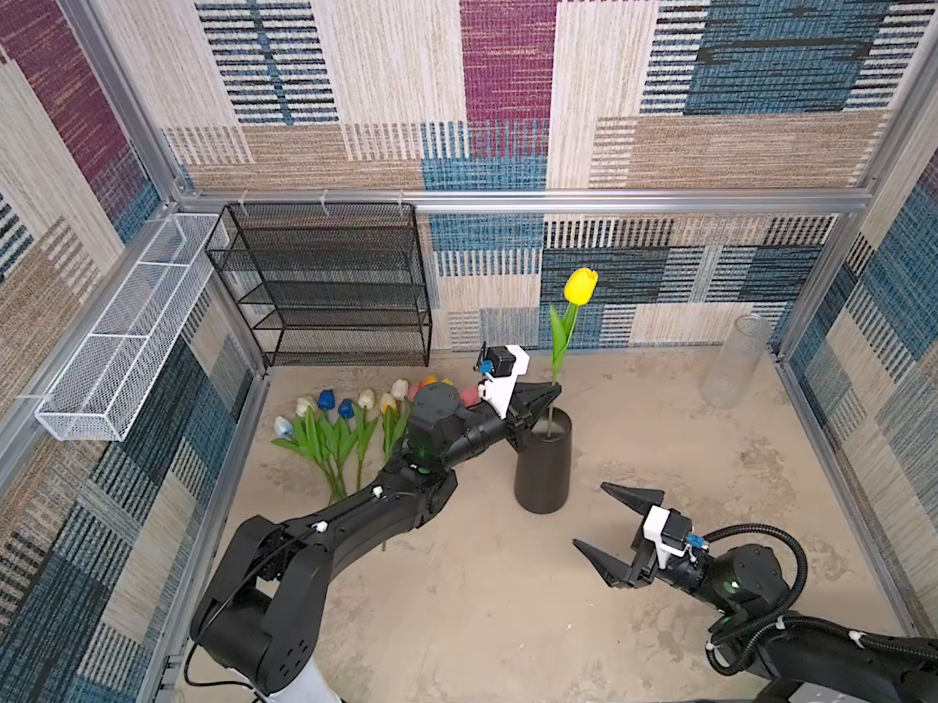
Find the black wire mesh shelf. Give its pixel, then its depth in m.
(316, 292), 1.139 m
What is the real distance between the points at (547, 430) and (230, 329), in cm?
74.1
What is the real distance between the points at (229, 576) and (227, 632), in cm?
4.6
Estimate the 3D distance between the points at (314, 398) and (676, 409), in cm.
74.9
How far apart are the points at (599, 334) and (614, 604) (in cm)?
61.9
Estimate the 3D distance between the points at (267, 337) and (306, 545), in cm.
85.6
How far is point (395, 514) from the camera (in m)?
0.608
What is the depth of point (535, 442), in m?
0.838
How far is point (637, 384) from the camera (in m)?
1.190
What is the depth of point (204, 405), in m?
1.048
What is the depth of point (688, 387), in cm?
118.9
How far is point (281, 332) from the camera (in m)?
1.162
